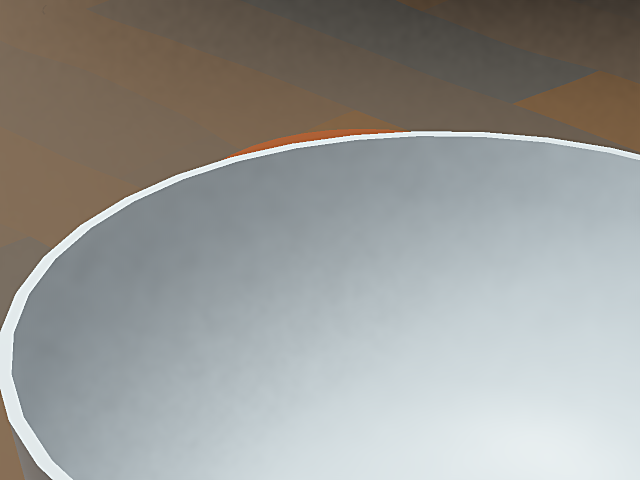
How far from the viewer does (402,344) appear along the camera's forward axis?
1.539 feet

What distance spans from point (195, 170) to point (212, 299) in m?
0.034

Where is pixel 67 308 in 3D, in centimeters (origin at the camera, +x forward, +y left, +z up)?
(41.2, 5.9, -1.6)

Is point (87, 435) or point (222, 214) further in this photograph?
point (222, 214)

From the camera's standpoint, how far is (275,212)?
18.14 inches

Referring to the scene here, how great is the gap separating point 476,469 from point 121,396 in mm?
95

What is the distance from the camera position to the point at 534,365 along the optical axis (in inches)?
18.28

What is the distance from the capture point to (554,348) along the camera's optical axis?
46.4 cm

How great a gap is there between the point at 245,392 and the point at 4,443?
72 mm

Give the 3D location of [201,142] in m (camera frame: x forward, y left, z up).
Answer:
(0.645, 0.043, 0.036)

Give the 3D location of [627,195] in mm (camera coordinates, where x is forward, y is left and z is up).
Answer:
(454, -79, 11)

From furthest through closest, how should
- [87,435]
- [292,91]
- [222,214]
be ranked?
[292,91], [222,214], [87,435]

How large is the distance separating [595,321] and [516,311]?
0.070ft

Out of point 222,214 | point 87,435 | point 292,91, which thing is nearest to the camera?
point 87,435

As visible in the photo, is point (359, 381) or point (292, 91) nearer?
point (359, 381)

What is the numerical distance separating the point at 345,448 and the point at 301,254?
0.171ft

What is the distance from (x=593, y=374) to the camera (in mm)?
458

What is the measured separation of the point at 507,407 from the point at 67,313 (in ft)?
0.402

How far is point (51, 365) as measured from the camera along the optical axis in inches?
15.79

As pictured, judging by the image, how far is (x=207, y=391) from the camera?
0.446 metres

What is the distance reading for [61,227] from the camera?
0.587m

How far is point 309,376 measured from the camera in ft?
1.515
